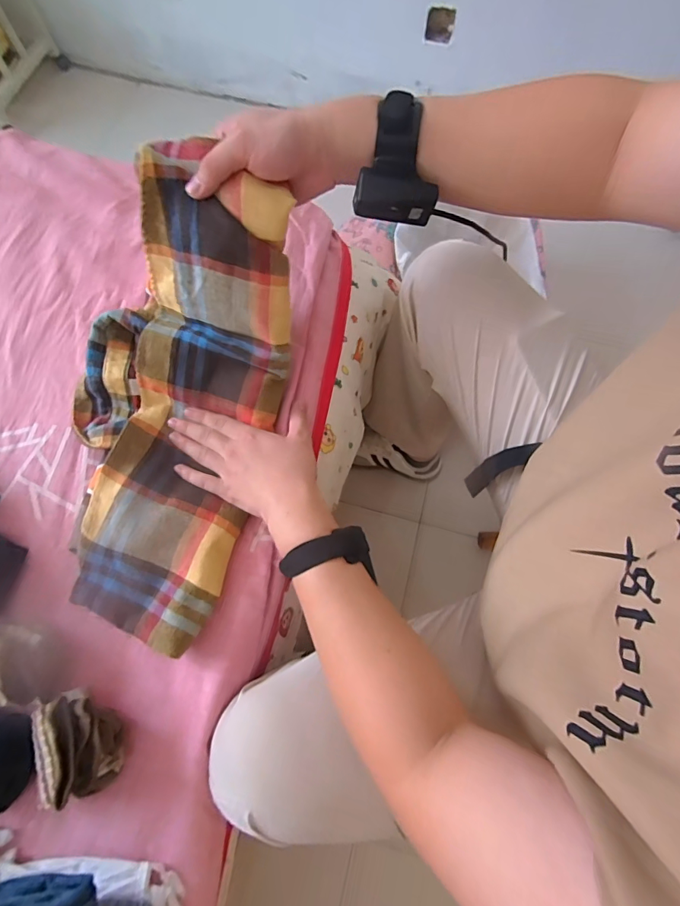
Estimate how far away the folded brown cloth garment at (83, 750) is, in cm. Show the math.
Opposite edges: (62, 693), (62, 809)
Actual size ≈ 10.5 cm
Size in the image = 809 - 693 = 116 px
Focal length ≈ 420 px
Depth = focal length × actual size / size in the image = 420 × 10.5 / 116 = 38.0 cm
